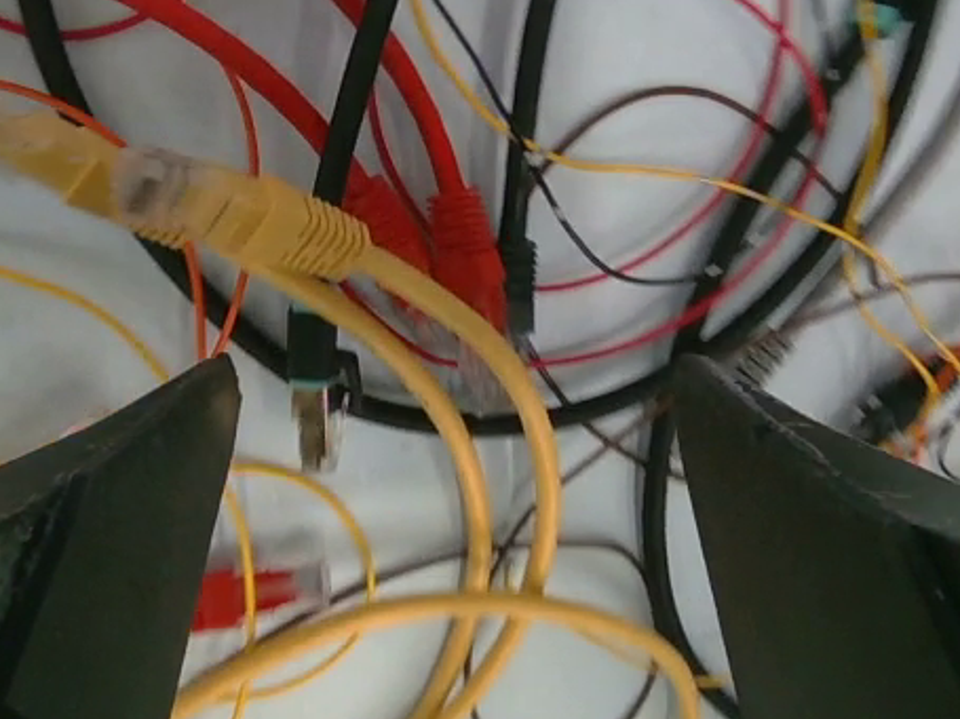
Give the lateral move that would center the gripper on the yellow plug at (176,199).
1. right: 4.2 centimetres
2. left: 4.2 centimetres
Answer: 2
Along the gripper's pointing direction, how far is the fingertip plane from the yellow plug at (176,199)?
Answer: 0.8 centimetres
